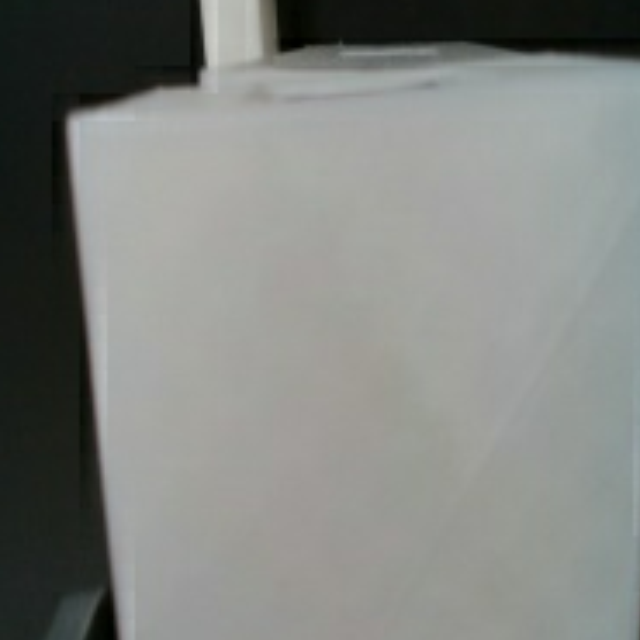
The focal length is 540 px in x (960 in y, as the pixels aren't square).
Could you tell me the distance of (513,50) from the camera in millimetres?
210

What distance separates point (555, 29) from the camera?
20.5 centimetres

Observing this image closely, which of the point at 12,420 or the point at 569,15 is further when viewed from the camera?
the point at 12,420

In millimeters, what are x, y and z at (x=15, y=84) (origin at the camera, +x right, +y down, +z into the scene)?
(-119, -52, 219)

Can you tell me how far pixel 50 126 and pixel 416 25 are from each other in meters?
0.14

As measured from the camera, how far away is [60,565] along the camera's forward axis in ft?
0.82

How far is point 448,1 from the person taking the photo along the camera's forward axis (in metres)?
0.21

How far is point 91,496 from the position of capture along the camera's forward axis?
0.796 feet

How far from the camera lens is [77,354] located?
233mm

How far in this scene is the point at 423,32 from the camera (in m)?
0.21

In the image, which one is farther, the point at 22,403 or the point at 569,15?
the point at 22,403

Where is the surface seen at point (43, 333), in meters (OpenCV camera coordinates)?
(-0.116, 0.003, 0.234)

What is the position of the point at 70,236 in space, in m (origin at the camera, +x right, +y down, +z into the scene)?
(-0.101, -0.019, 0.225)

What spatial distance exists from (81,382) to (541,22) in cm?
20.2

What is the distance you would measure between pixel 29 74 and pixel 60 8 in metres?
0.02

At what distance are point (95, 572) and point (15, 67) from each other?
0.12 m

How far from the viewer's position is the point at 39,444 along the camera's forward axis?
9.57 inches

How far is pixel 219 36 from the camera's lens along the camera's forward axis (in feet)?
0.62

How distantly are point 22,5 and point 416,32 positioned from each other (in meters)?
0.15
